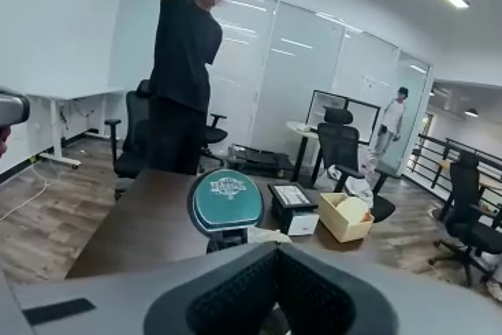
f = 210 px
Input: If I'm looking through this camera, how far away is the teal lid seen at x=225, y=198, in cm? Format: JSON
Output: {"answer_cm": 22.9}
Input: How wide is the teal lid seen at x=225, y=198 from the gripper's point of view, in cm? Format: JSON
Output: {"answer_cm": 8.6}
